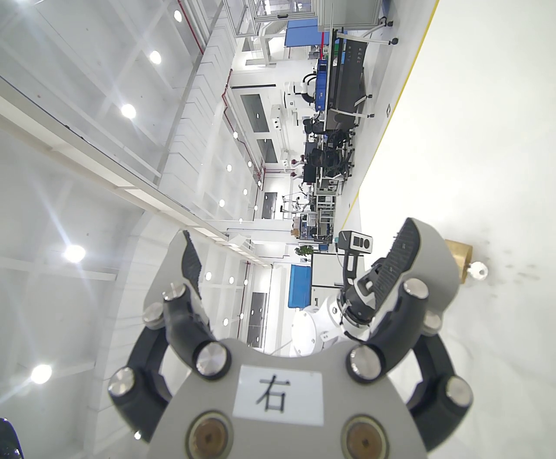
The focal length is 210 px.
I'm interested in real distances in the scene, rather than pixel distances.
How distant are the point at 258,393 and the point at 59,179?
358.8cm

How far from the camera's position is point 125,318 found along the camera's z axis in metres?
2.974

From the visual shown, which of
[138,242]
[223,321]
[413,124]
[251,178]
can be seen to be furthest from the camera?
[251,178]

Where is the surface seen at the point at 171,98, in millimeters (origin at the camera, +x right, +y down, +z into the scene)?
(-2025, -2137, 3692)

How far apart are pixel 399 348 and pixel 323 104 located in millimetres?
3428

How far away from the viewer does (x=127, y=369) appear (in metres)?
0.061

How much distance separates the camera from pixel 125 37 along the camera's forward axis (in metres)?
2.762

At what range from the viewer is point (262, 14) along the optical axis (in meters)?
2.594

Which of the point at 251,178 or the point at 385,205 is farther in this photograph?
the point at 251,178

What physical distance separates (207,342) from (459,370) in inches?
13.61

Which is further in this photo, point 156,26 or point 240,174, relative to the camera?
point 240,174

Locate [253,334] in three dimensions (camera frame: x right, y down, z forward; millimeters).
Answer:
(-884, 3686, 6278)

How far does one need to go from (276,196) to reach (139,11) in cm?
477.0

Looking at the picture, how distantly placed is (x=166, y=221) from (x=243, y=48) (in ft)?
14.901

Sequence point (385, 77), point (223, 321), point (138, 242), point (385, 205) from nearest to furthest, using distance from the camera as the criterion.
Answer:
point (385, 205)
point (385, 77)
point (138, 242)
point (223, 321)

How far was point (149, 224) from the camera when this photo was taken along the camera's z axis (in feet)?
10.878

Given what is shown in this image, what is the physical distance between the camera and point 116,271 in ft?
10.107

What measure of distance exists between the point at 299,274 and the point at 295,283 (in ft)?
0.401

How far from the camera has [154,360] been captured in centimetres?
6.9

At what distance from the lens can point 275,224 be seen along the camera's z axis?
5258mm

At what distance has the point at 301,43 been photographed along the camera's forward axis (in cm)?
378.9

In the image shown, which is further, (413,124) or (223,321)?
(223,321)

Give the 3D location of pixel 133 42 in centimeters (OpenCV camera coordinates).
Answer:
(-225.1, -259.4, 288.0)
